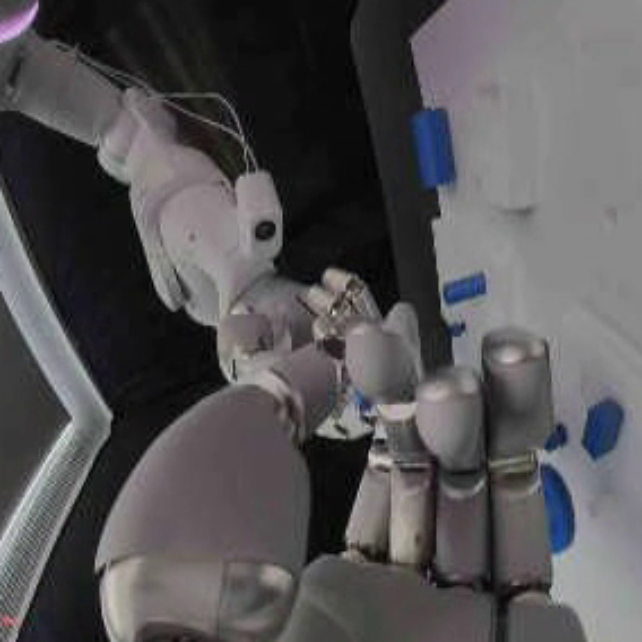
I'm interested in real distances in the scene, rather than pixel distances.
How far is the spot at 84,403 to the spot at 534,306?
about 2.025 m
Could you figure out which of the spot at 566,161 and the spot at 566,295 is farther away?
the spot at 566,295
How far does the spot at 575,419 lie from the point of view of this shot?
about 0.139 m
How far away does the spot at 448,148 sit from the point where this was shot?
about 0.244 m
Please determine how far apart the spot at 566,295 and the spot at 448,148 are.
about 0.155 m
